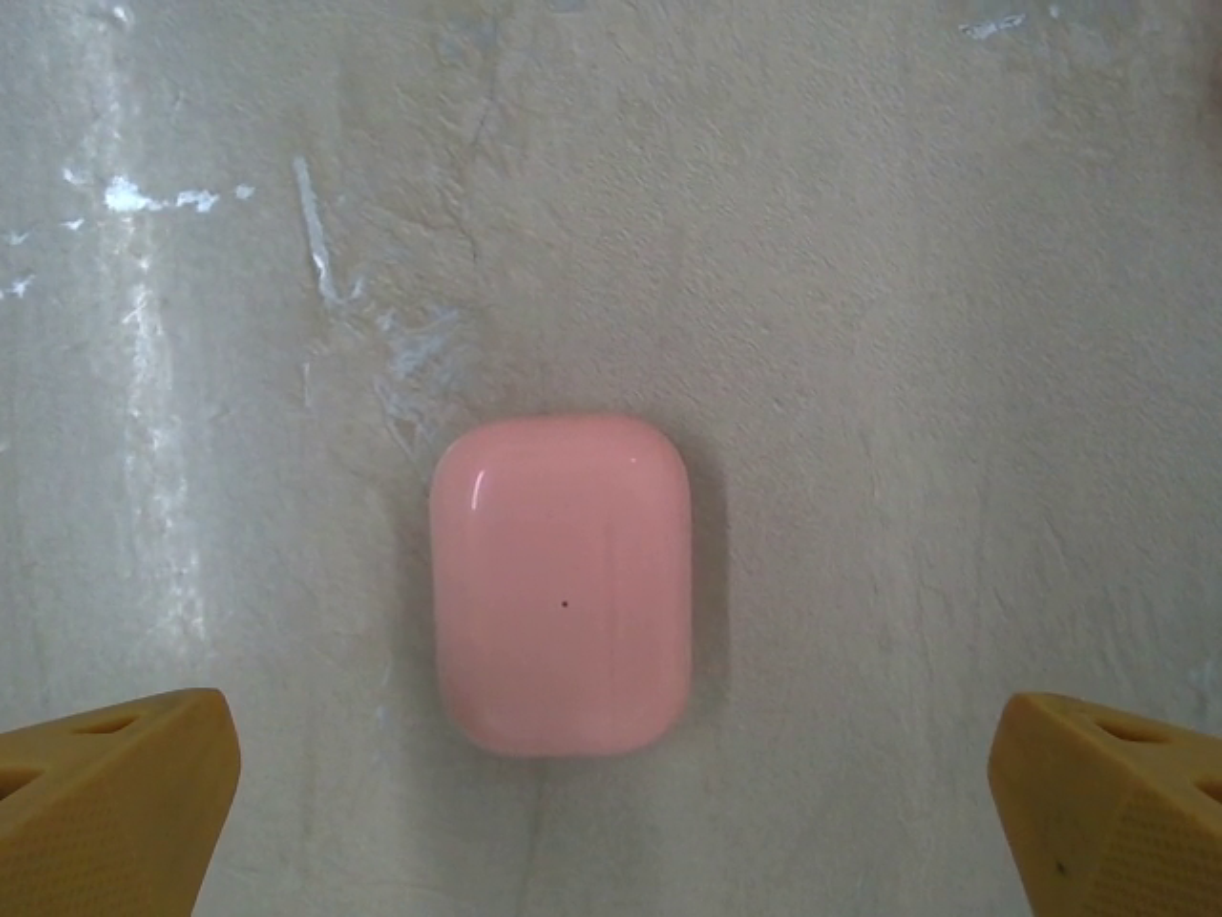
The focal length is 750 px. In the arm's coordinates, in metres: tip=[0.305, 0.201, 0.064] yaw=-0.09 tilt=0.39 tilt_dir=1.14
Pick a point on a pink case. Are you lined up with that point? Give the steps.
Pink case: pixel (560, 583)
Where the gripper would land: (584, 628)
Offset right in the image ≈ -0.005 m
Offset up in the image ≈ 0.008 m
Image right, in the arm's axes = (cos(yaw), sin(yaw)) = (cos(-0.09), sin(-0.09)) = (0.996, -0.090)
Image up, in the arm's axes = (-sin(yaw), cos(yaw)) = (0.090, 0.996)
Move = offset right × image right + offset up × image up = -0.005 × (0.996, -0.090) + 0.008 × (0.090, 0.996) = (-0.004, 0.008) m
New position = tip + move = (0.305, 0.201) + (-0.004, 0.008) = (0.301, 0.209) m
Distance to move = √((-0.004)² + 0.008²) = 0.009 m
Lined up (within 0.02 m)? 0.009 < 0.02, so yes
